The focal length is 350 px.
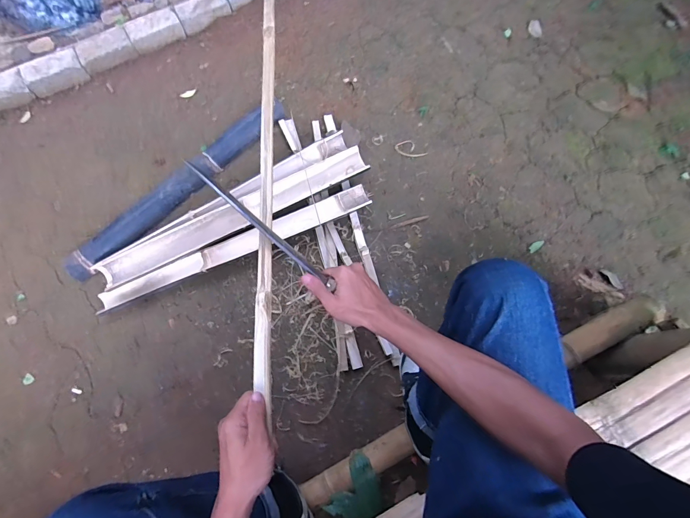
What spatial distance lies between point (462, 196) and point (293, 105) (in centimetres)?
73.8

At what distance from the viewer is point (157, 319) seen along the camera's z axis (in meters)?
1.10

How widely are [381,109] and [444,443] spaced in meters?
1.21

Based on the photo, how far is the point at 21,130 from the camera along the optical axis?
4.468 ft

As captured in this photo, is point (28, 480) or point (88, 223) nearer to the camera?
point (28, 480)

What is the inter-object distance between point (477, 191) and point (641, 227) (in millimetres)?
551

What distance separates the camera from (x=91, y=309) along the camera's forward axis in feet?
3.68

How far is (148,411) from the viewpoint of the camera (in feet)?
3.28

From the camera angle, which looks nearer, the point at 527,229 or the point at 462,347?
the point at 462,347

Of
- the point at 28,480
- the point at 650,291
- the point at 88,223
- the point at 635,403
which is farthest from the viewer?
the point at 88,223

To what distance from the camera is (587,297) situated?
3.505 ft

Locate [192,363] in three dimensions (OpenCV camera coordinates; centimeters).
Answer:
(-46.4, 32.0, 105.3)

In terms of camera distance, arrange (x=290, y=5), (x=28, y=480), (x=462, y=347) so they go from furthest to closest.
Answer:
1. (x=290, y=5)
2. (x=28, y=480)
3. (x=462, y=347)

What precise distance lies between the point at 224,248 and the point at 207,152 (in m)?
0.38

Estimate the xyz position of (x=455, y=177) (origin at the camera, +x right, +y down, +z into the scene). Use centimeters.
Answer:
(39.2, -29.0, 122.7)

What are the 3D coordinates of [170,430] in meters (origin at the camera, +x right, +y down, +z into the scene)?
(-0.498, 0.491, 0.986)

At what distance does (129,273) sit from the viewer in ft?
3.69

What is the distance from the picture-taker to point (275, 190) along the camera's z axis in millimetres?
1182

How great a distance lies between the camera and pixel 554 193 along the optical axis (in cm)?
119.8

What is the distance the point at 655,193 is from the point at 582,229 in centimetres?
31.7

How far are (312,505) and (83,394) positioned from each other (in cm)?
77.8

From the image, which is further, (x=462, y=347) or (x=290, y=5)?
(x=290, y=5)

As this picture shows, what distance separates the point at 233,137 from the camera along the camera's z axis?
1.25m
